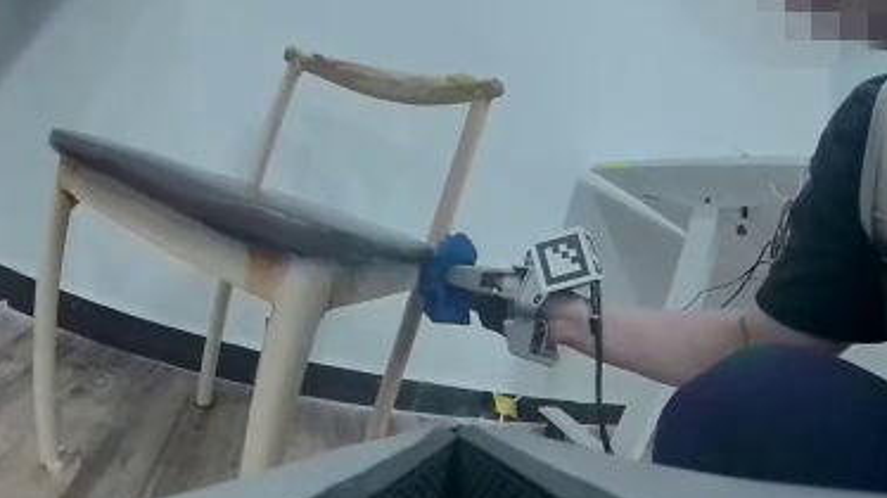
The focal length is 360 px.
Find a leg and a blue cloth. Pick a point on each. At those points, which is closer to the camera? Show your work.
Leg: at (304, 290), depth ≈ 19.7 cm
Blue cloth: at (447, 302), depth ≈ 45.9 cm
Depths: 19.7 < 45.9
Closer: leg
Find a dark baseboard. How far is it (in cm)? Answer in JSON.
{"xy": [356, 387], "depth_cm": 80.7}
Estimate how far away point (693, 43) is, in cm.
106.4
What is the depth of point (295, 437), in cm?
60.8
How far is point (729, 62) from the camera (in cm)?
115.8
